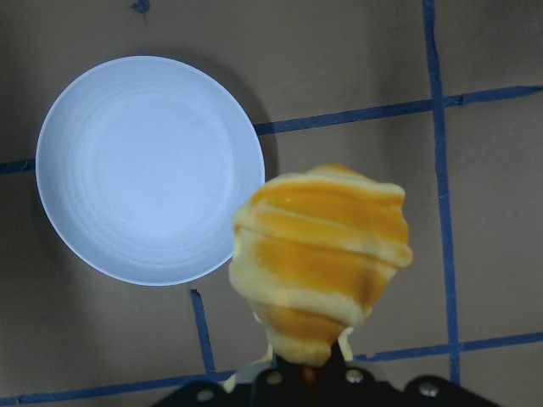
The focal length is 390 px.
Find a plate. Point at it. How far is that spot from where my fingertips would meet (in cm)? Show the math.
Where the fingertips would meet: pixel (303, 348), depth ≈ 16.0 cm
Plate: pixel (149, 161), depth ≈ 36.1 cm
Forward = object depth - fingertip depth = 36.1 - 16.0 = 20.1 cm
Right of the fingertips ≈ -12.8 cm
Down from the fingertips ≈ -9.6 cm
Straight-line distance = √(forward² + right² + down²) = √(20.1² + (-12.8)² + (-9.6)²) = 25.7 cm
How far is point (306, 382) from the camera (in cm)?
11.9
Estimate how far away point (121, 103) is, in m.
0.352
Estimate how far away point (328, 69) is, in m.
0.348
